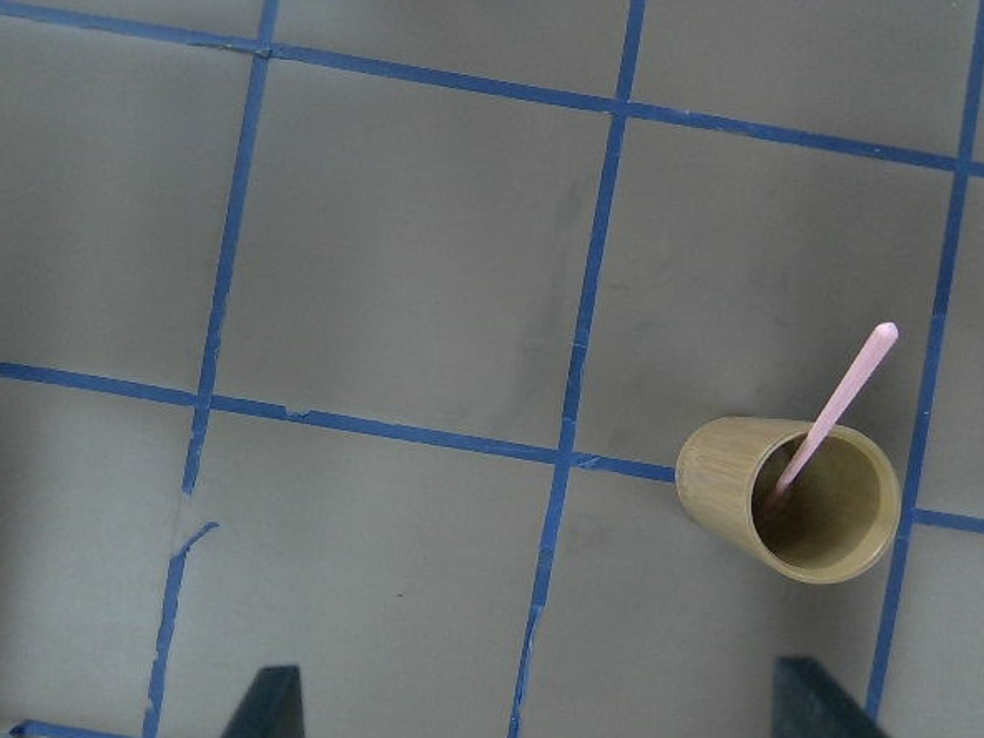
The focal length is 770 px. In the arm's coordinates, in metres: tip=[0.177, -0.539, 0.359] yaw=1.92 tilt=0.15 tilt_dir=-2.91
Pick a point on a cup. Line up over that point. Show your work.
Cup: pixel (835, 519)
Where the gripper would land: (490, 511)
Gap right in the image ≈ 0.196 m
Gap up in the image ≈ 0.000 m
Image right, in the arm's axes = (cos(yaw), sin(yaw)) = (cos(1.92), sin(1.92)) = (-0.342, 0.940)
Image up, in the arm's axes = (-sin(yaw), cos(yaw)) = (-0.940, -0.342)
Move = gap right × image right + gap up × image up = 0.196 × (-0.342, 0.940) + 0.000 × (-0.940, -0.342) = (-0.067, 0.184) m
Goal = tip + move = (0.177, -0.539) + (-0.067, 0.184) = (0.110, -0.355) m
Length of the move = √((-0.067)² + 0.184²) = 0.196 m
Lined up already (within 0.02 m)? 0.196 ≥ 0.02, so no
